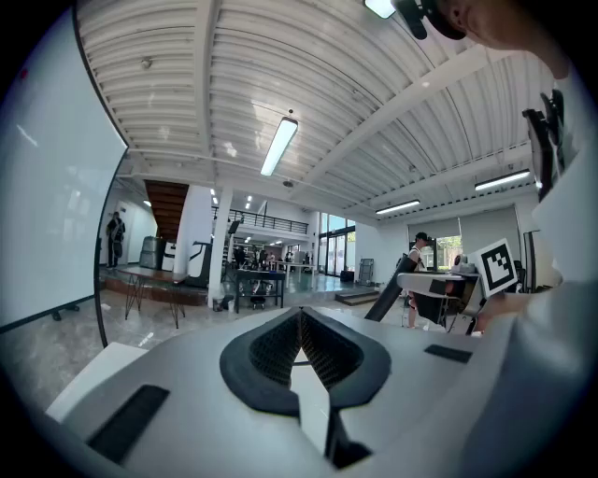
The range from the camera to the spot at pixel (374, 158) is 205cm.
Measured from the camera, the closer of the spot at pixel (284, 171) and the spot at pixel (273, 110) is the spot at pixel (273, 110).
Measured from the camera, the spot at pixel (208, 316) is 211cm away.
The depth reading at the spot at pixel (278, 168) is 266cm.
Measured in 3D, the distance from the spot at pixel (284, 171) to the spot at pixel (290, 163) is 27cm.
